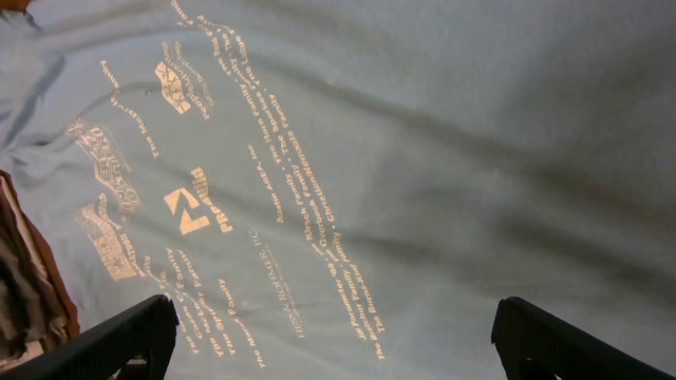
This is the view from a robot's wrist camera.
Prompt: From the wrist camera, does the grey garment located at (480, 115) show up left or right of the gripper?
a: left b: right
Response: b

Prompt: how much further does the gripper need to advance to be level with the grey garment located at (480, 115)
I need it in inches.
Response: 3 in

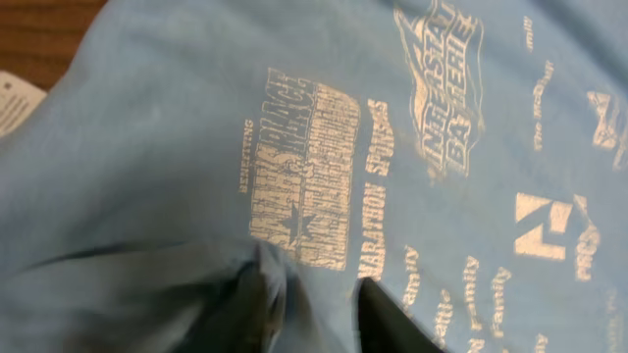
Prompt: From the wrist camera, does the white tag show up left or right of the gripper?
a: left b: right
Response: a

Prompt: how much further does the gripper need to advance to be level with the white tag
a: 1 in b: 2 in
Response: b

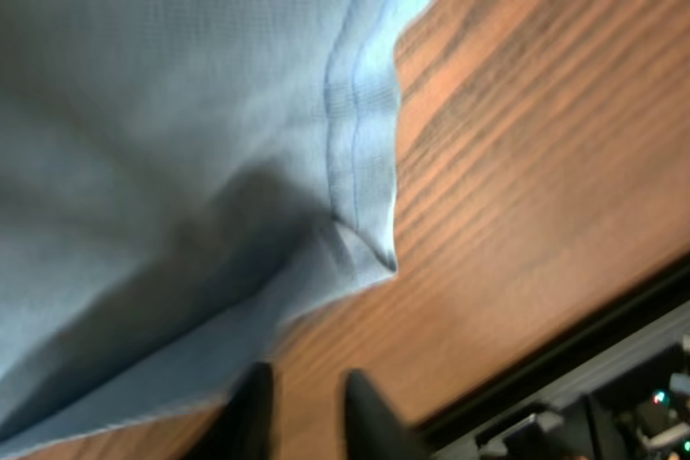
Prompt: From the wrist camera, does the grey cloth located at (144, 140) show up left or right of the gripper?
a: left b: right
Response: a

